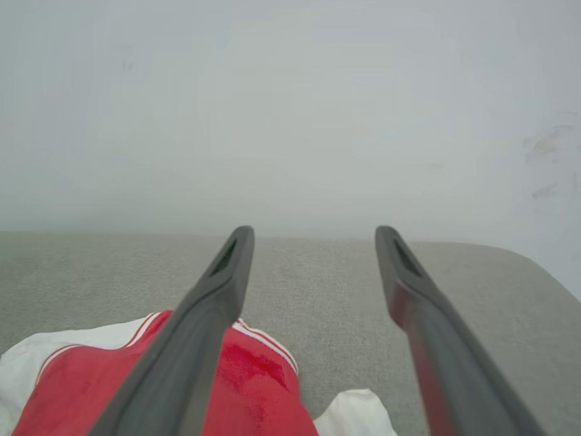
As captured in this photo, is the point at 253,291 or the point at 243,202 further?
the point at 243,202

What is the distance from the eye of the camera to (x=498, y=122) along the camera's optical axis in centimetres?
50.2

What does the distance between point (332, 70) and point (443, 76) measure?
0.606ft

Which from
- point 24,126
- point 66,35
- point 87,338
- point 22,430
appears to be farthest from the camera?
point 24,126

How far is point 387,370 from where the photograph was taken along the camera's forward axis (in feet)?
0.827

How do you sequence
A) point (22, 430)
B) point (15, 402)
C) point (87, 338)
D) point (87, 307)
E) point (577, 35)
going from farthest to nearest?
point (577, 35), point (87, 307), point (87, 338), point (15, 402), point (22, 430)

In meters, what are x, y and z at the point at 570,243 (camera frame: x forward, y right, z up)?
(0.571, 0.573, -0.053)

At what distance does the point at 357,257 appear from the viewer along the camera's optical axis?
409 millimetres

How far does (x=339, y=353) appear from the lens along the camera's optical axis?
0.884 ft

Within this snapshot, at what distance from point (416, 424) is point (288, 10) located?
56.3 cm

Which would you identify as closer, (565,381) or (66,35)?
(565,381)

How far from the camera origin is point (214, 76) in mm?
541

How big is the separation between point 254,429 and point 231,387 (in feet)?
0.114

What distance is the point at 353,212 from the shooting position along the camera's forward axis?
609 millimetres

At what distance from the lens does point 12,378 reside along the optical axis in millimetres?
235

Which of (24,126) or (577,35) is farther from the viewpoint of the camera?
(24,126)

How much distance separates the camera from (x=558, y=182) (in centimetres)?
52.7

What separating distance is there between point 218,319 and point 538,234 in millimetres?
716

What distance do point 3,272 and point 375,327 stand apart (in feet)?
1.582

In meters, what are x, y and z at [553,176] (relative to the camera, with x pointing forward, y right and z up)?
(0.524, 0.489, 0.078)

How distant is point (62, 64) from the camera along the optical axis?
0.570 metres

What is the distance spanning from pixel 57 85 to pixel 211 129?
12.03 inches

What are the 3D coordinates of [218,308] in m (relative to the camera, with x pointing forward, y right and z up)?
(0.083, -0.019, -0.024)
